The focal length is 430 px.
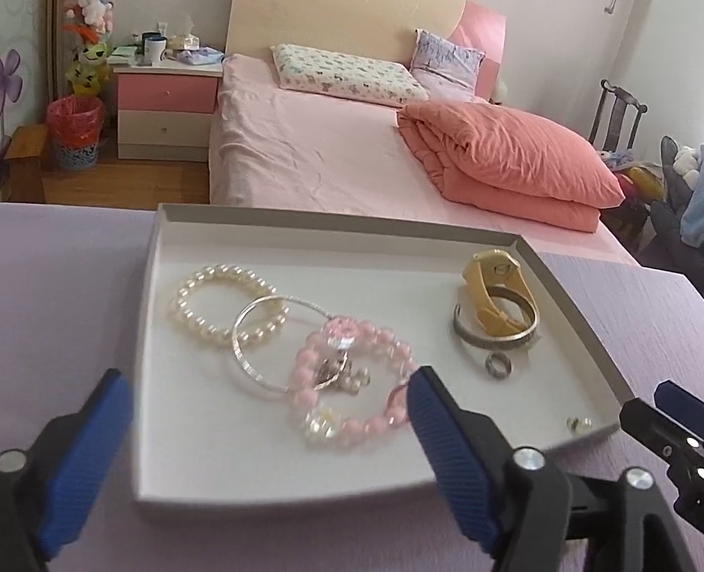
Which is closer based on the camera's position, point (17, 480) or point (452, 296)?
point (17, 480)

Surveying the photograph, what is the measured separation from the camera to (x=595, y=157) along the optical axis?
1257 millimetres

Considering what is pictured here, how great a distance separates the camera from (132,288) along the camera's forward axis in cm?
25.4

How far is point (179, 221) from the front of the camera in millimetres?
284

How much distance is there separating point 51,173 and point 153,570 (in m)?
1.882

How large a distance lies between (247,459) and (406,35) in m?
2.211

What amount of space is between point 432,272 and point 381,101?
1518 mm

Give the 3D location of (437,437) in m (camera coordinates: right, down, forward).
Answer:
(0.021, 0.036, 0.097)

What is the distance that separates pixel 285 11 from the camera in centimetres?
168.2

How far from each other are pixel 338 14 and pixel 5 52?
1.503m

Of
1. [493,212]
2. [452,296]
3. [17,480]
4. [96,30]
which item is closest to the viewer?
[17,480]

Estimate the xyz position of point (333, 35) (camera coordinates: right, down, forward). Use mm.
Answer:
(-42, -1207, 1821)

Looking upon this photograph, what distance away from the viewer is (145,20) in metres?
1.555

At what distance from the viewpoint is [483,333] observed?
32.3 cm

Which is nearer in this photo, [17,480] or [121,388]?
[17,480]

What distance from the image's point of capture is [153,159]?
1.734 meters

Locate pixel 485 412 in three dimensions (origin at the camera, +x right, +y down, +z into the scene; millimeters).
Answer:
(90, 83, 265)

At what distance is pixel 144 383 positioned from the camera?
0.194 metres

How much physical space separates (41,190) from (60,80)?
0.745 m

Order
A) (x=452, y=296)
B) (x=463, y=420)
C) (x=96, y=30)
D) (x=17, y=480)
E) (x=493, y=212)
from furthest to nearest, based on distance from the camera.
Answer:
1. (x=96, y=30)
2. (x=493, y=212)
3. (x=452, y=296)
4. (x=463, y=420)
5. (x=17, y=480)

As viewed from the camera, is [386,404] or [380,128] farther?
[380,128]

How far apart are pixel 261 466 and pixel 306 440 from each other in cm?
2.9

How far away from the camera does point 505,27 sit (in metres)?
2.060
